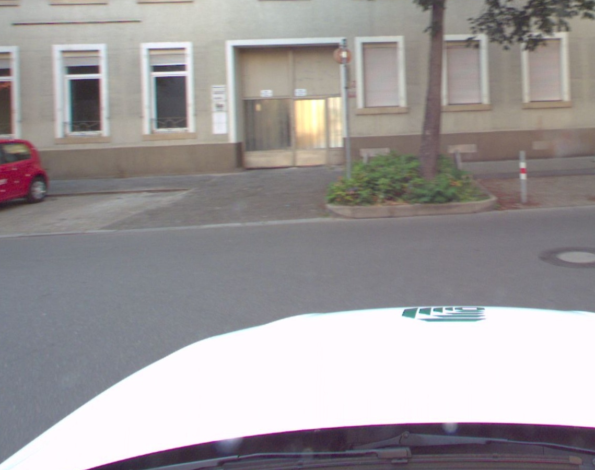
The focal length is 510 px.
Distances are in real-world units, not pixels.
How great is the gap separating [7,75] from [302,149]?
1091 centimetres

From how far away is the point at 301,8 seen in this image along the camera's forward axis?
1445cm

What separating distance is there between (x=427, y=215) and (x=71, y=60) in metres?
12.6

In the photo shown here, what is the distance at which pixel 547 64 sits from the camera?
13.6 meters

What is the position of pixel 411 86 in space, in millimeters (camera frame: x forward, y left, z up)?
(14349, -3281, 4225)

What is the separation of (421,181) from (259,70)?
8744mm

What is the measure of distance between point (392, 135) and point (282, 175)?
10.9 feet

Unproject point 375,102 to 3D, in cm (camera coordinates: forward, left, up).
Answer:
(1477, -227, 379)

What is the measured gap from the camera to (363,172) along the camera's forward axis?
9.20 meters

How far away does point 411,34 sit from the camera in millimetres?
13977

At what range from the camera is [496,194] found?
9572 mm

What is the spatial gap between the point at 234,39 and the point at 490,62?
7603 millimetres

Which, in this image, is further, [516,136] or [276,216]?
[516,136]

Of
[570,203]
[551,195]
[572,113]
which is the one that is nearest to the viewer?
[570,203]

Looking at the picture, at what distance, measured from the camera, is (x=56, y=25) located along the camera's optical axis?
15879 mm

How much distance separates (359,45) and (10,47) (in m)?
9.77

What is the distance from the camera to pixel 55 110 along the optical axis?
1638cm

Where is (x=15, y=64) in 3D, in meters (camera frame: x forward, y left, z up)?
(16.30, 7.72, 4.90)

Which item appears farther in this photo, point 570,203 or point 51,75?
point 51,75

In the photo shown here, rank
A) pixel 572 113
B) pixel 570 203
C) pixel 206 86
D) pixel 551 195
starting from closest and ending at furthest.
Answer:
pixel 570 203, pixel 551 195, pixel 572 113, pixel 206 86

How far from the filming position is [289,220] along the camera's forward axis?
9.13 meters

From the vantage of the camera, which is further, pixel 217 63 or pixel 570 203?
pixel 217 63

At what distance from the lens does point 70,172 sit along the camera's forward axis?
1659cm
